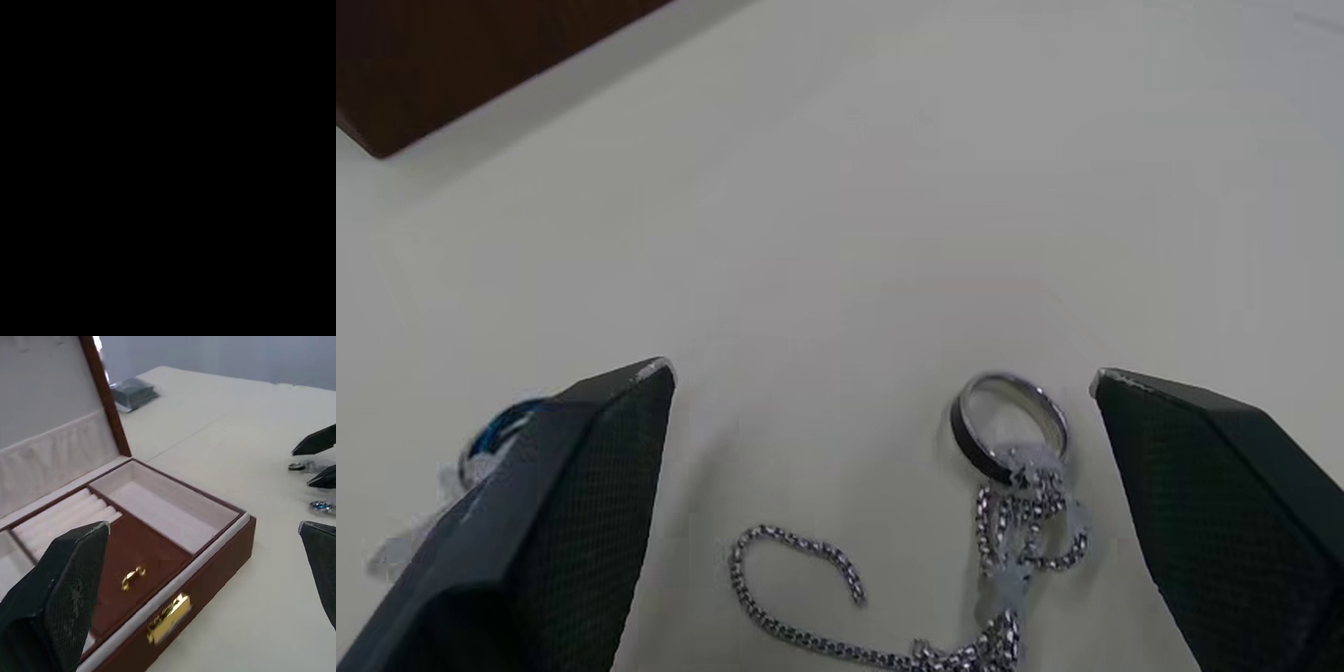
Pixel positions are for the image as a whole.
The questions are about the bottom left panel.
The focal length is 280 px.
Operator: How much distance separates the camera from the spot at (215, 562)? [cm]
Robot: Approximately 21.5 cm.
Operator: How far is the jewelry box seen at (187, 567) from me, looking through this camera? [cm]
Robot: The depth is 19.9 cm.
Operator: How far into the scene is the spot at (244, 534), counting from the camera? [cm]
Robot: It's 23.6 cm away.
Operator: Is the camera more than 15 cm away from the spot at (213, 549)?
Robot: yes
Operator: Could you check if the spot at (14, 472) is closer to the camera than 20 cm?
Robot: no
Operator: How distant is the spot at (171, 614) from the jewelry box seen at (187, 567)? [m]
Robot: Just about 0.034 m.
